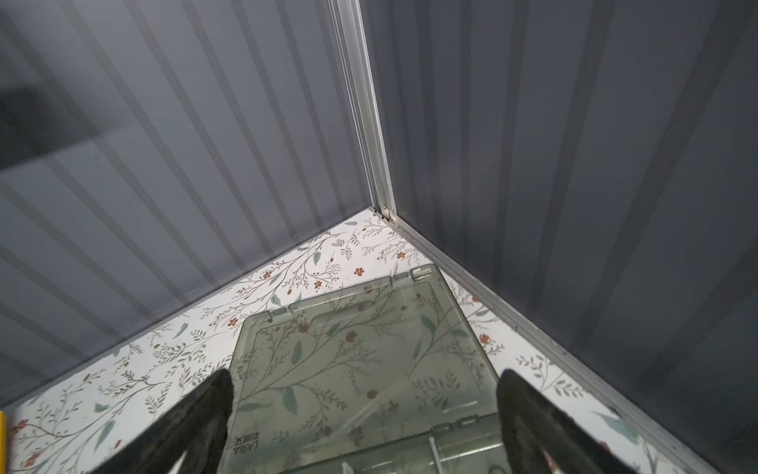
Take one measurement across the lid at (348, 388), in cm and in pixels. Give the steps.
Real size ≈ 19.3 cm
Opposite edges: (323, 295), (365, 447)
Size in the image = √((365 − 323)² + (447 − 295)²) = 158 px
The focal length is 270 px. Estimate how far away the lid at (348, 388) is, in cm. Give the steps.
Distance from the camera = focal length × real size / size in the image = 270 × 19.3 / 158 = 33.0 cm
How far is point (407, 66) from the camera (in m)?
0.350
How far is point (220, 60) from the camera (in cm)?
36.8
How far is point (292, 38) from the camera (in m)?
0.394
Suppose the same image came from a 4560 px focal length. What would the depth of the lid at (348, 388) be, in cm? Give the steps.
Distance from the camera = focal length × real size / size in the image = 4560 × 19.3 / 158 = 557.0 cm
